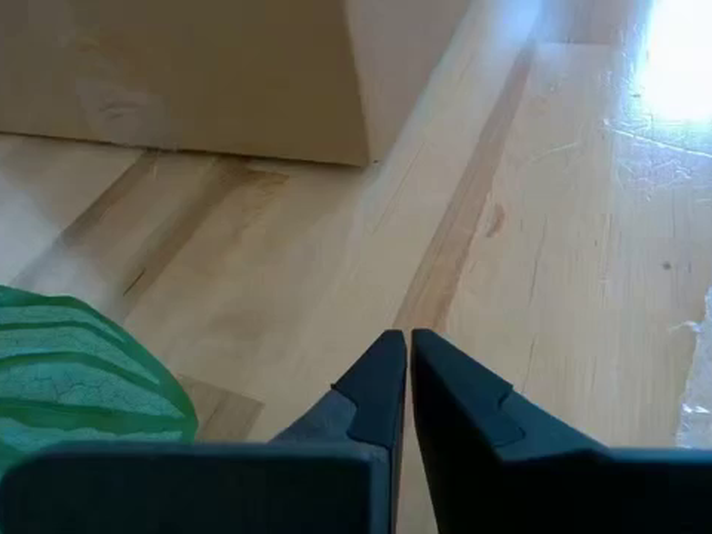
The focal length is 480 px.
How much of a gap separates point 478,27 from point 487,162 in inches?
5.10

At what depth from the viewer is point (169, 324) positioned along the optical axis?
0.169 m

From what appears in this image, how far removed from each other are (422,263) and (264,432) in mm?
77

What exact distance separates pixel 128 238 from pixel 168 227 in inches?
0.67

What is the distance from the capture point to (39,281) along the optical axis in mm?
192

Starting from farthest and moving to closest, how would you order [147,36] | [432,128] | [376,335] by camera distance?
[432,128], [147,36], [376,335]

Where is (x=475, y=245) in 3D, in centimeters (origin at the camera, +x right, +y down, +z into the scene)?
(4.3, -0.8, 17.2)

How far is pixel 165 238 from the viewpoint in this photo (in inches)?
7.82

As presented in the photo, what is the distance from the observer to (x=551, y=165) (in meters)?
0.194

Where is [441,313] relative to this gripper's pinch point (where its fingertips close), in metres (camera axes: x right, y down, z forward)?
(0.016, -0.005, 0.046)

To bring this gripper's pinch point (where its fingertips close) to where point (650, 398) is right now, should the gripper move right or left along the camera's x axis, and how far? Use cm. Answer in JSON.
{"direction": "right", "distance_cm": 6.7}

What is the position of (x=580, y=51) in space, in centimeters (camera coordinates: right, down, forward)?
(11.9, -11.4, 25.1)

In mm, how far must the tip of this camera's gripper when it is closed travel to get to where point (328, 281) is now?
67

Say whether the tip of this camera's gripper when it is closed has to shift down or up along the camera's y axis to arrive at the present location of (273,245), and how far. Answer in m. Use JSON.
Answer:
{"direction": "up", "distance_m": 0.029}

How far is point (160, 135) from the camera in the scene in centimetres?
22.9

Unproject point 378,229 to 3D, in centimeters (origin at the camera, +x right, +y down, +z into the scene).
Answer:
(0.9, -1.4, 18.4)

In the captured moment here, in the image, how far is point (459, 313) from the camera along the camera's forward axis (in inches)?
6.07

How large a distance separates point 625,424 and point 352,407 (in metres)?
0.091

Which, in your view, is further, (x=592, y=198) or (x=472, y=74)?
(x=472, y=74)

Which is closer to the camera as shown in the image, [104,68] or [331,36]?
[331,36]

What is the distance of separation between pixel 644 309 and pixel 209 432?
0.136m

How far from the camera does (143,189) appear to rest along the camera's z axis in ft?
0.733

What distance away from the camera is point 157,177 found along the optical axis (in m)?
0.228

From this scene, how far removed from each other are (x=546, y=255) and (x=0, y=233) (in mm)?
232

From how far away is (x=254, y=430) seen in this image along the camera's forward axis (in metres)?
0.138

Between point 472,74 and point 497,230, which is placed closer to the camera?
point 497,230

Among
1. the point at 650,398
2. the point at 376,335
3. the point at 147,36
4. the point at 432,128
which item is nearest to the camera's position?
the point at 650,398
